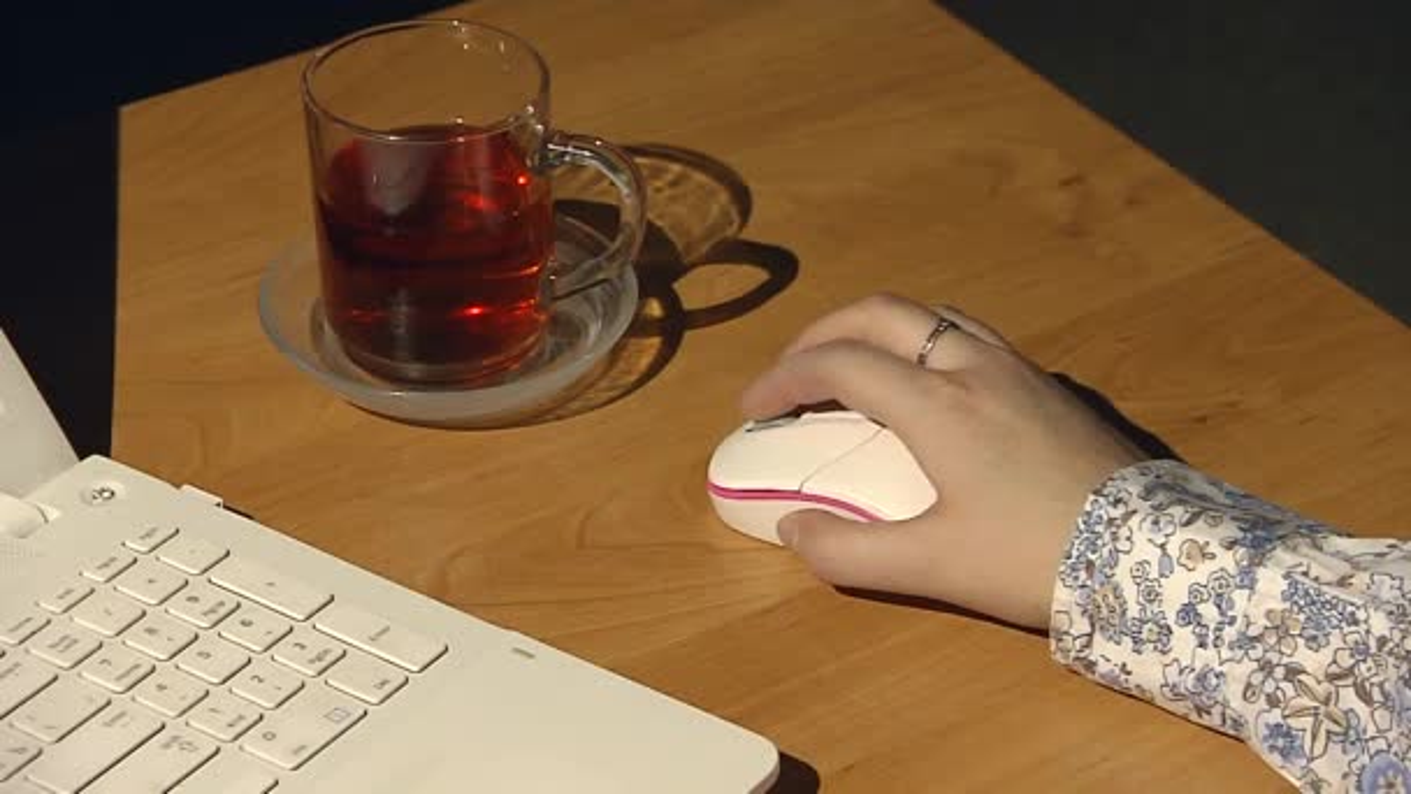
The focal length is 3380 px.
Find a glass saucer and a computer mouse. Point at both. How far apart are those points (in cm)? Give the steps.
Glass saucer: pixel (451, 405), depth: about 122.8 cm
Computer mouse: pixel (815, 472), depth: about 117.7 cm
Offset in the image plane: about 13.3 cm
Depth offset = 122.8 - 117.7 = 5.1 cm
Total distance = sqrt(offset in the image plane^2 + depth offset^2) = sqrt(13.3^2 + 5.1^2) = 14.2 cm
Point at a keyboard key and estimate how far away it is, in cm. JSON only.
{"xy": [379, 637], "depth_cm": 109.9}
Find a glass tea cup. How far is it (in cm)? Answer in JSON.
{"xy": [444, 200], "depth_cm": 121.2}
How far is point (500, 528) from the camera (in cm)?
119.2
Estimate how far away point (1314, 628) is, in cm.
112.2
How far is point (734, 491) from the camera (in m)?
1.18
